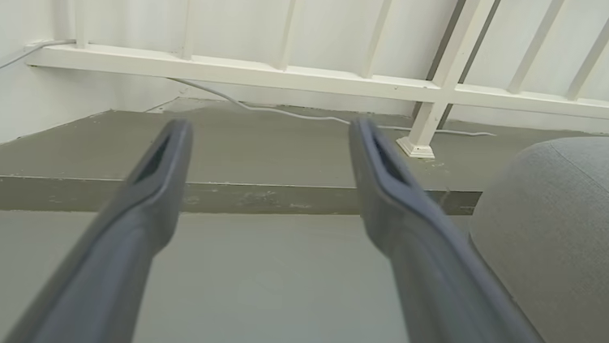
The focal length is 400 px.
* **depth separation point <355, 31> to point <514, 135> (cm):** 20.5
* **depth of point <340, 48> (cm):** 104.7
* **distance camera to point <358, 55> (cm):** 107.2
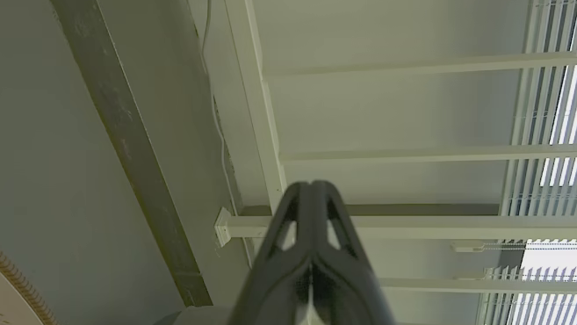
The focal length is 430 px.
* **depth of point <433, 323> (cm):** 120.8
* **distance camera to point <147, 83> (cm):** 76.1
